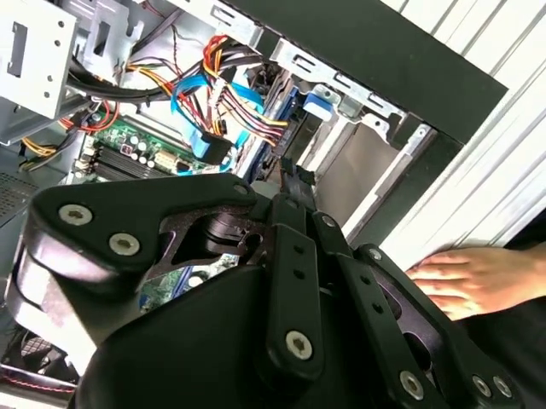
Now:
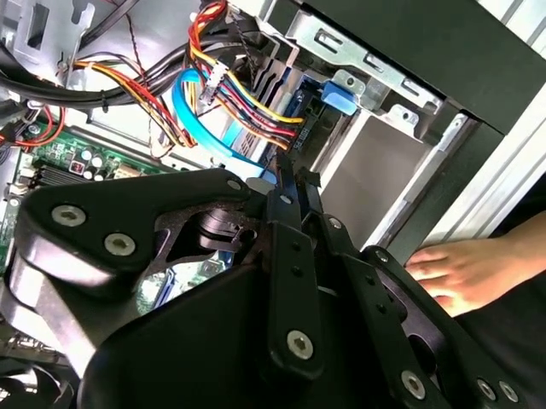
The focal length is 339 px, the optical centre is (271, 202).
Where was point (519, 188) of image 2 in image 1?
[542, 197]
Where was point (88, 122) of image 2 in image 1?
[137, 112]
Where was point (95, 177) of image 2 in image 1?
[140, 159]
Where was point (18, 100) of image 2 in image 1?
[84, 94]
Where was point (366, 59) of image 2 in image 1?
[336, 77]
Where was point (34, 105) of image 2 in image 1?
[96, 99]
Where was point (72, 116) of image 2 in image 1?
[125, 107]
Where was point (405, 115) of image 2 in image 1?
[377, 123]
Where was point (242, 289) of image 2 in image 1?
on the gripper
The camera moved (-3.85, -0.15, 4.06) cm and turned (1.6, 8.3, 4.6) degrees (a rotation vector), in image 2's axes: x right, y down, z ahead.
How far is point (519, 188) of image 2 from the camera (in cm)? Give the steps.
In image 1: (542, 197)
Lens distortion: small
Corrected for the turn = (542, 197) rotated by (-1.6, -8.3, -4.6) degrees = (469, 189)
Parallax in x = 469 - 519 = -50 px
Pixels from centre = 469 - 271 = 198 px
Depth = (focal length * move right - pixels from centre * move ahead) / parallax = (339 * (-3.85) - 198 * 4.06) / (-50) = (-1305.15 - 803.88) / (-50) = -2109.03 / (-50) = 42.2 cm
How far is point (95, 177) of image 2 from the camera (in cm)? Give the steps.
In image 1: (140, 159)
Lens distortion: small
Corrected for the turn = (140, 159) rotated by (-1.6, -8.3, -4.6) degrees = (77, 179)
Parallax in x = 77 - 95 = -18 px
Pixels from centre = 77 - 271 = -194 px
Depth = (focal length * move right - pixels from centre * move ahead) / parallax = (339 * (-3.85) - (-194) * 4.06) / (-18) = (-1305.15 - (-787.64)) / (-18) = -517.51 / (-18) = 28.8 cm
